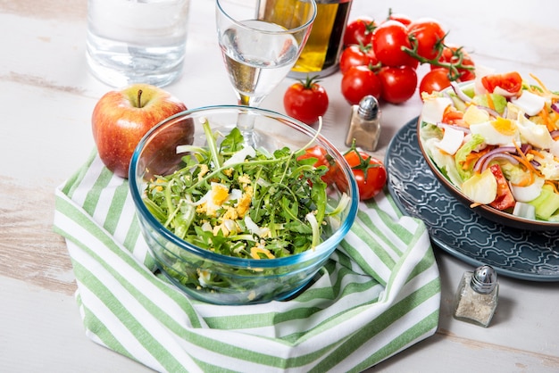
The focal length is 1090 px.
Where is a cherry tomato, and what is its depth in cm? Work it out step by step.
Location: (364, 174)
Endpoints: (351, 148), (376, 194)
Size in the image = √((376 - 351)² + (194 - 148)²) = 52 px
Real size ≈ 4.8 cm
Depth = focal length · real size / size in the image = 1090 · 4.8 / 52 = 100.6 cm
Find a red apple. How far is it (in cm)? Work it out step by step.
Location: (129, 121)
Endpoints: (98, 152), (162, 89)
Size in the image = √((162 - 98)² + (152 - 89)²) = 90 px
Real size ≈ 7.9 cm
Depth = focal length · real size / size in the image = 1090 · 7.9 / 90 = 95.7 cm
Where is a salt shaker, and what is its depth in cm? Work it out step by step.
Location: (477, 296)
Endpoints: (471, 322), (485, 265)
Size in the image = √((485 - 471)² + (322 - 265)²) = 59 px
Real size ≈ 4.8 cm
Depth = focal length · real size / size in the image = 1090 · 4.8 / 59 = 88.7 cm
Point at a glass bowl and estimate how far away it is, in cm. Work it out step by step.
Location: (227, 268)
Endpoints: (148, 132), (309, 280)
Size in the image = √((309 - 148)² + (280 - 132)²) = 219 px
Real size ≈ 17.1 cm
Depth = focal length · real size / size in the image = 1090 · 17.1 / 219 = 85.1 cm
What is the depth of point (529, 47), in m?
1.30
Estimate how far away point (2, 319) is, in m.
0.85
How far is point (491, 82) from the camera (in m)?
1.04
